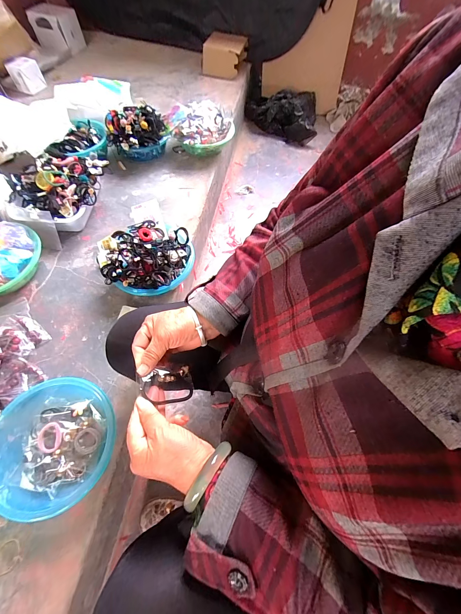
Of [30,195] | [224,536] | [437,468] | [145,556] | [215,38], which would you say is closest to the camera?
[437,468]

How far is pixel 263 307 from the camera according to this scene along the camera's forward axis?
0.258 metres

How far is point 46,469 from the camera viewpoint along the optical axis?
48.6cm

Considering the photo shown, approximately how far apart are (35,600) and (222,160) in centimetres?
130.9

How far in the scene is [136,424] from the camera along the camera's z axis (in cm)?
30.2

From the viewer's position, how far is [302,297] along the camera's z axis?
213mm

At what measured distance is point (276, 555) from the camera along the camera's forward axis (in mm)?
230

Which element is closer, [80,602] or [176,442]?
[176,442]

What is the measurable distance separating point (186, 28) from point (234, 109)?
57.3 cm

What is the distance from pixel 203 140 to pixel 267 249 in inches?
34.28

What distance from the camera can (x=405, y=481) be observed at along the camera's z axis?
0.502 ft

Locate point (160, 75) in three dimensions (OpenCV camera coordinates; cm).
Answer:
(-36.0, -119.8, 128.5)

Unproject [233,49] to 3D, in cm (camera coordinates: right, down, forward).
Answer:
(1.3, -128.7, 124.9)

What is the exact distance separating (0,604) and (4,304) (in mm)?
608

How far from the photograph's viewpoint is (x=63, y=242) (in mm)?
762

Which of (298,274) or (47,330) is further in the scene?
(47,330)

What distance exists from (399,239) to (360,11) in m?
1.891

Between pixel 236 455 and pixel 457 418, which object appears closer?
pixel 457 418

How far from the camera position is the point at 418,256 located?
13.5 centimetres

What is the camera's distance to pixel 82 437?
51.7 centimetres

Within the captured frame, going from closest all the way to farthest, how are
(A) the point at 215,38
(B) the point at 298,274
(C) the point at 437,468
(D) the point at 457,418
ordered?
(D) the point at 457,418 → (C) the point at 437,468 → (B) the point at 298,274 → (A) the point at 215,38

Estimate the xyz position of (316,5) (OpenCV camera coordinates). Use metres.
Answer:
(0.426, -1.491, 1.236)

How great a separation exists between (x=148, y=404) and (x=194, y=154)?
1001mm
